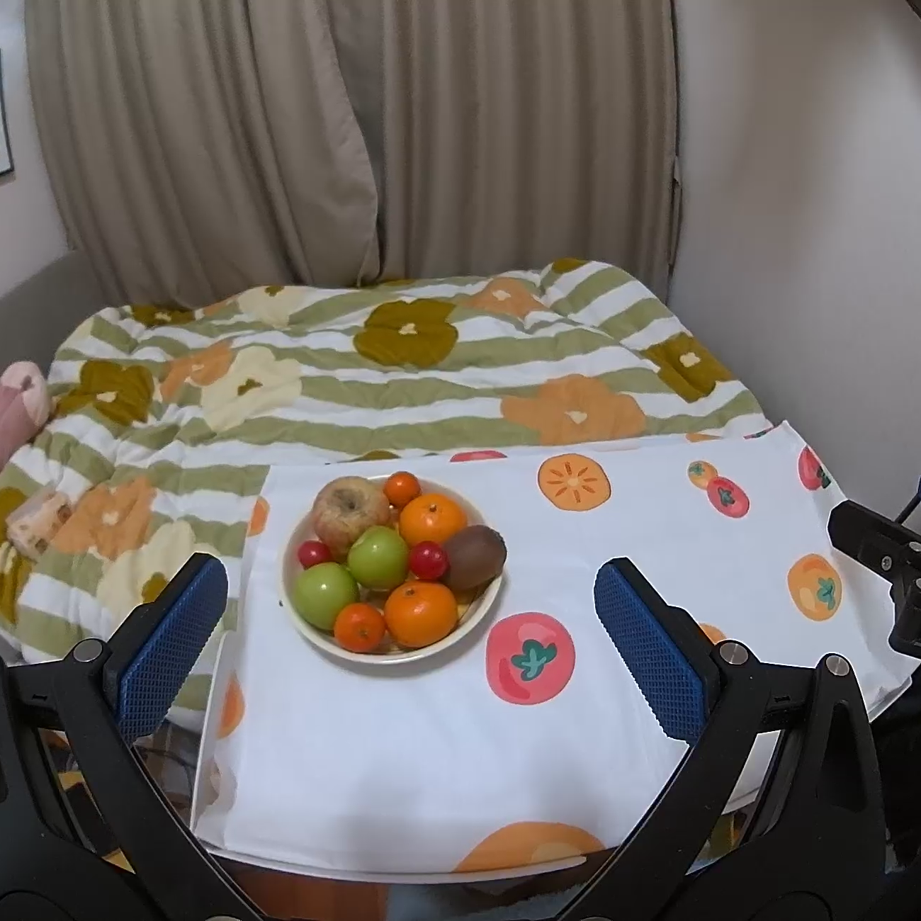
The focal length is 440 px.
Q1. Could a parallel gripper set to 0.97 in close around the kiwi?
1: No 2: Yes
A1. 1: No

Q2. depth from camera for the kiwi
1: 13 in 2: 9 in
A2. 1: 13 in

